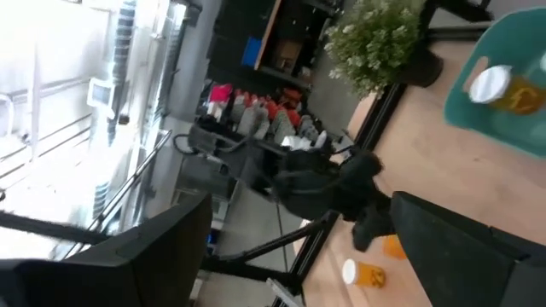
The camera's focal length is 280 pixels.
The white cap at (490, 84) lands on which side, left or right, if the image is flipped top-to-bottom?
right
Is the white cap at (490, 84) closest to the right or left edge of the photo?
right
